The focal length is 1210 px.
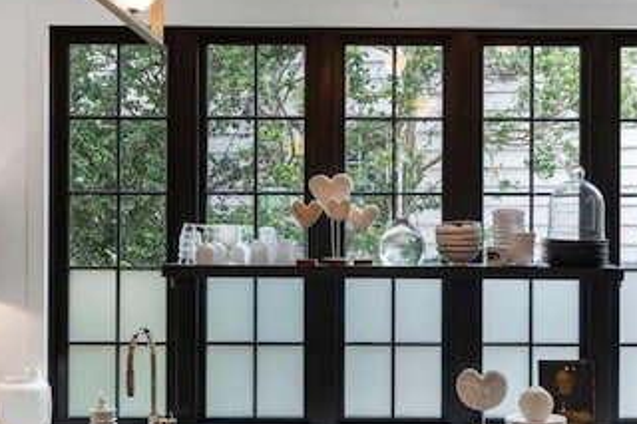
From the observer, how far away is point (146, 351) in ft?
14.5

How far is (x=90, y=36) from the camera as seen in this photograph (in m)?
4.40

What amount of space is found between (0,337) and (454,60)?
1.89m

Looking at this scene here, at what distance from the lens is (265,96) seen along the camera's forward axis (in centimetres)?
439

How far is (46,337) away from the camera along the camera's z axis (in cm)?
436

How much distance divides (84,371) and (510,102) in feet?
5.98

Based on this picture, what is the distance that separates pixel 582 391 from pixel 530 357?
27cm

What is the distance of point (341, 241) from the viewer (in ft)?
14.2

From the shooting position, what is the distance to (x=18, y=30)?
4.37m

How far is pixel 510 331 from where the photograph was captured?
436 cm

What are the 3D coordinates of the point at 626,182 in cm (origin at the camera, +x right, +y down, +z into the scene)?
(111, -11, 430)

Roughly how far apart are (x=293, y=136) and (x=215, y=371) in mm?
898

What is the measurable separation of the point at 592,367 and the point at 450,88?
1.11 m

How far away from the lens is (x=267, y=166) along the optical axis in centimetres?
438

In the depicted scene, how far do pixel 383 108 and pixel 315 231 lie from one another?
0.51 metres

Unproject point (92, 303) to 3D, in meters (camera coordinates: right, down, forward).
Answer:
(-0.81, 0.33, 4.42)

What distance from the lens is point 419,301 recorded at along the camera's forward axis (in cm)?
439

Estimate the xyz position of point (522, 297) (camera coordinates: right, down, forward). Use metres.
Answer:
(0.74, 0.31, 4.36)
